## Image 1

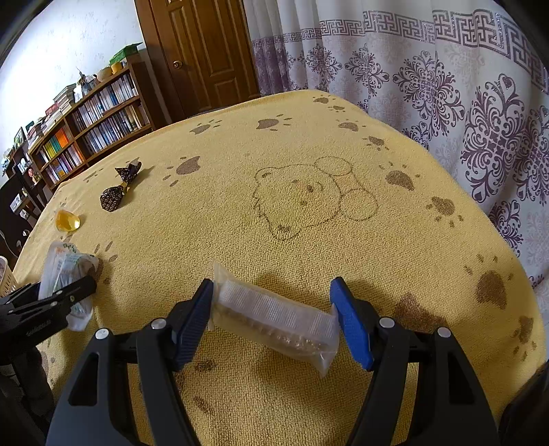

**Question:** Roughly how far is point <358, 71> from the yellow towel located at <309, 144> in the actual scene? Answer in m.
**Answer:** about 0.422 meters

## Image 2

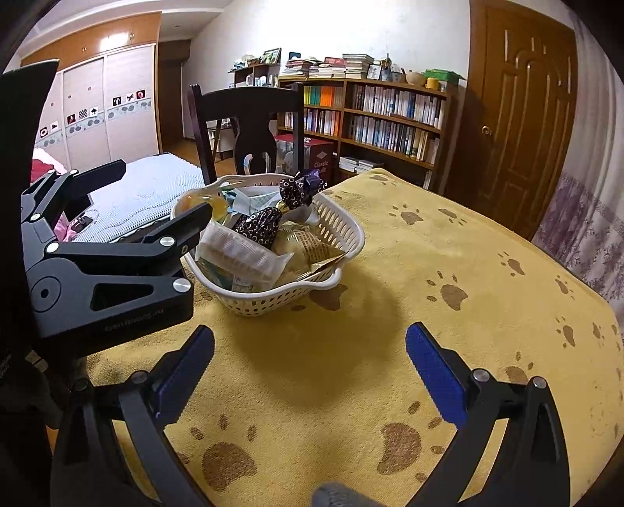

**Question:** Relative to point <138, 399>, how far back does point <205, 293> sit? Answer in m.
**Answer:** about 0.179 meters

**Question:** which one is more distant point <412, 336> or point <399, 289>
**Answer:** point <399, 289>

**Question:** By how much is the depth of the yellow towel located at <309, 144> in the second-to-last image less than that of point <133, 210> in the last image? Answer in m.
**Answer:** 0.828 meters

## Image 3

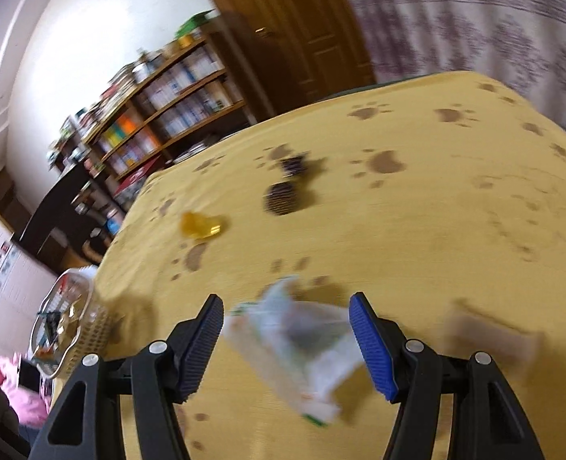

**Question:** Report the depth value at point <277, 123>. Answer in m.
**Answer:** about 0.446 meters

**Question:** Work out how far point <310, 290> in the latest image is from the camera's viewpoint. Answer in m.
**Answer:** about 0.198 meters

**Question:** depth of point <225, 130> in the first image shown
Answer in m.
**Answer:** about 0.321 meters

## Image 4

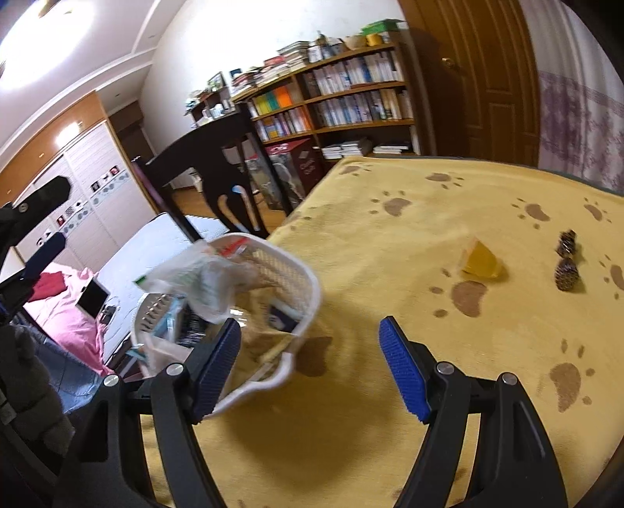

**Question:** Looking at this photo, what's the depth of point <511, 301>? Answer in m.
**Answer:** about 0.168 meters

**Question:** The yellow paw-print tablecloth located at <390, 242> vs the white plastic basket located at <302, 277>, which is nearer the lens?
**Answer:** the white plastic basket

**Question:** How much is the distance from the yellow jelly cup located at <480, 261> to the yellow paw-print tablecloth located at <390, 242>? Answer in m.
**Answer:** about 0.115 meters

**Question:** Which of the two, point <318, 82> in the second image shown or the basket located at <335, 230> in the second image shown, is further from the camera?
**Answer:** point <318, 82> in the second image shown

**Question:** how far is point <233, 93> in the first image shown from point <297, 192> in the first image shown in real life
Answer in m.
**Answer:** about 1.625 meters

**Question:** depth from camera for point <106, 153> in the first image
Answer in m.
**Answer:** about 1.407 meters

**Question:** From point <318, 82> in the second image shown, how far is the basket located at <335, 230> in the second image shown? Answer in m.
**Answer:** about 2.114 meters

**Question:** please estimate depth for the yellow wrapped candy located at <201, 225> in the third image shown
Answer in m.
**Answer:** about 0.295 meters

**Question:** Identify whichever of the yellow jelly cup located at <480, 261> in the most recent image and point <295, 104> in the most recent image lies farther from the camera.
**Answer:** point <295, 104> in the most recent image

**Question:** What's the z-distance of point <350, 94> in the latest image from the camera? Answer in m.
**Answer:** about 1.380 meters

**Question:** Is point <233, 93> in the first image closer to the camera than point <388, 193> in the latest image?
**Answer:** no

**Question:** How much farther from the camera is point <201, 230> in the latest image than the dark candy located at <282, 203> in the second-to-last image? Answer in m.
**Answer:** 1.177 meters

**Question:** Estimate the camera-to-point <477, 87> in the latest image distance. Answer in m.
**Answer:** about 0.932 meters

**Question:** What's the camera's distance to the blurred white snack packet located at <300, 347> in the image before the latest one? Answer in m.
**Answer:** about 0.149 meters

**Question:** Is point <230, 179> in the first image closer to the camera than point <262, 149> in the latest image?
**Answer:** yes

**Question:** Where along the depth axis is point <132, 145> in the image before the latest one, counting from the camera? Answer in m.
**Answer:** about 1.838 meters

